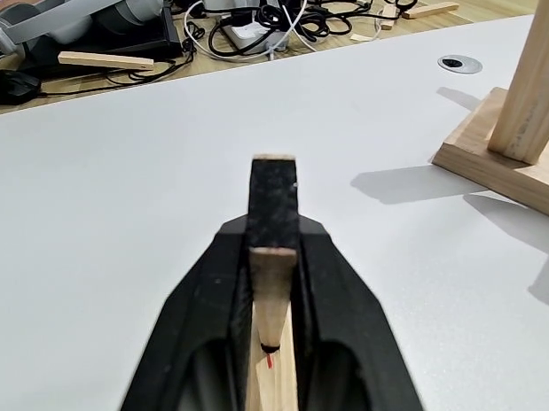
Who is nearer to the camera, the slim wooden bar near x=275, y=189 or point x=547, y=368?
the slim wooden bar near x=275, y=189
